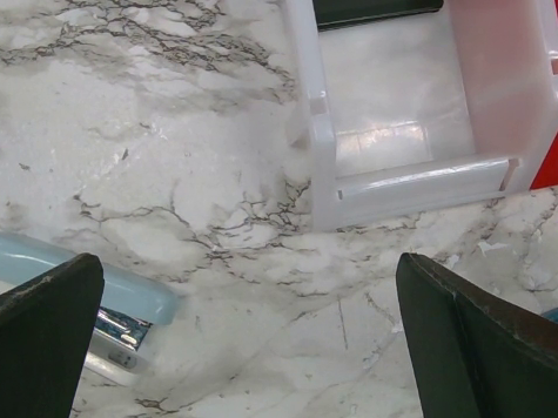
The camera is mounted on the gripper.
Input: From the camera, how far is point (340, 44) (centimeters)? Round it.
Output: Estimated at 29 cm.
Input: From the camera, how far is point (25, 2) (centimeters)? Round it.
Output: Estimated at 28 cm.
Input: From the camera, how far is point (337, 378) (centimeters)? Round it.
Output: Estimated at 30 cm.
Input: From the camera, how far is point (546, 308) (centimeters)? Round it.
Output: Estimated at 31 cm.
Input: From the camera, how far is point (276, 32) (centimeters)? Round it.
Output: Estimated at 29 cm.
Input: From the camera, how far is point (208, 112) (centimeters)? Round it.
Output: Estimated at 29 cm.
